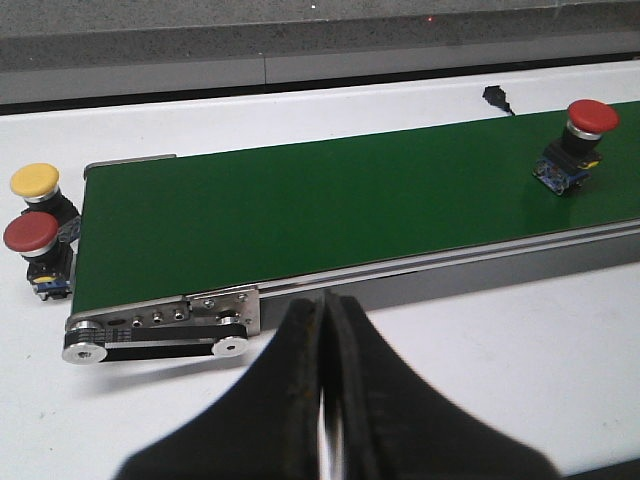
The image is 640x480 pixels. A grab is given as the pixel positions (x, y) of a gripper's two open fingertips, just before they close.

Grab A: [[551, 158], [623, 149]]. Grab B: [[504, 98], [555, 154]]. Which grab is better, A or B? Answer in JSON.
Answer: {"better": "A", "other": "slips"}

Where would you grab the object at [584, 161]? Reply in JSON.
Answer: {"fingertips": [[542, 128], [615, 156]]}

